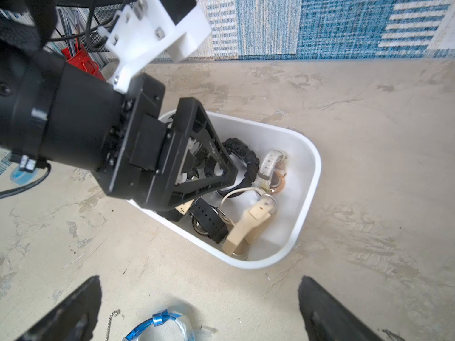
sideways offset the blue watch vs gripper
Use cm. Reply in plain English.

Close to 4.8 cm to the left.

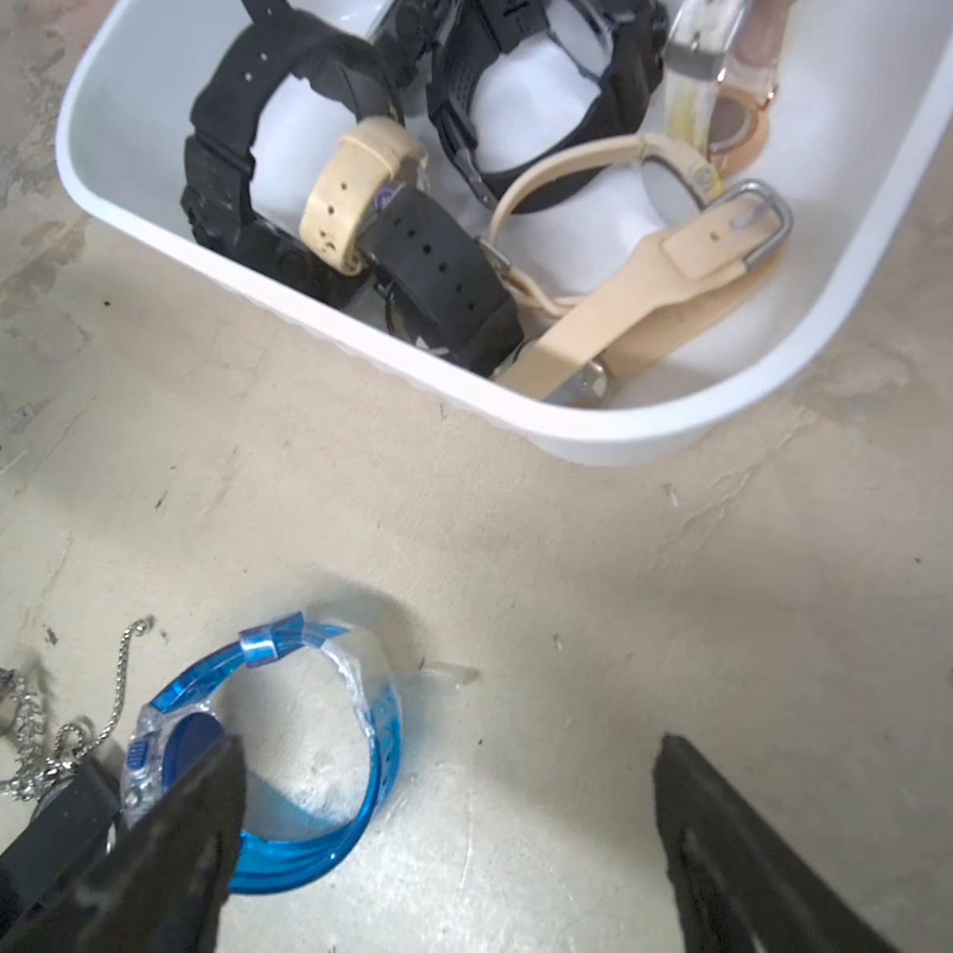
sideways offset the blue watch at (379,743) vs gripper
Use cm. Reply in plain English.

Close to 2.1 cm to the left.

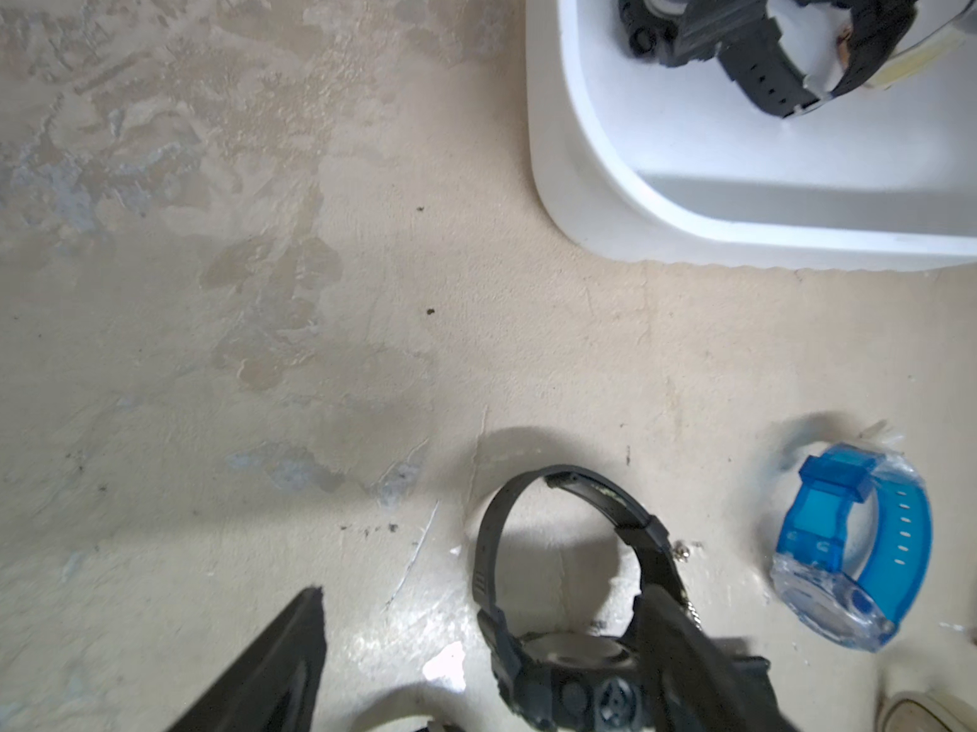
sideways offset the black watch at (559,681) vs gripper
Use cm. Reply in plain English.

Close to 2.3 cm to the right.

